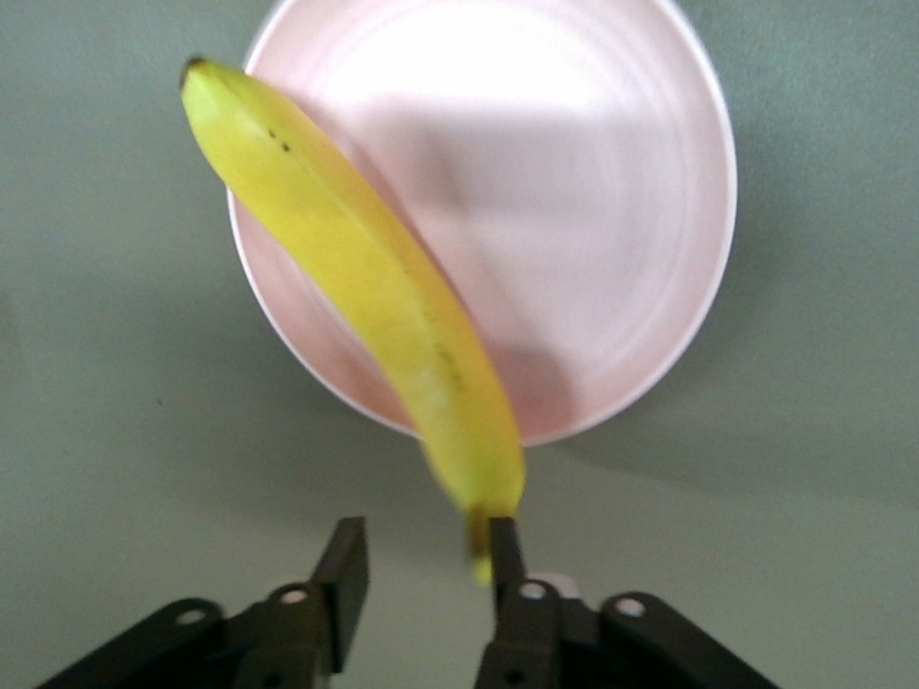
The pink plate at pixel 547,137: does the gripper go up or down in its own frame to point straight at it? up
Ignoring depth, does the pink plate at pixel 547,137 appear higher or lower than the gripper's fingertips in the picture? higher
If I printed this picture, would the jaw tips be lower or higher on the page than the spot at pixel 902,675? higher
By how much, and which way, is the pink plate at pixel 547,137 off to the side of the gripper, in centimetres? right 4.3 centimetres
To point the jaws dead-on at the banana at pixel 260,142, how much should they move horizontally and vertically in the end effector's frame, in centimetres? left 5.0 centimetres and up 12.0 centimetres
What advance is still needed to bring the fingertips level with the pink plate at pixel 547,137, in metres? 0.056 metres
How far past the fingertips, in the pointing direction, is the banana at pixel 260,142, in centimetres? 1.9 centimetres
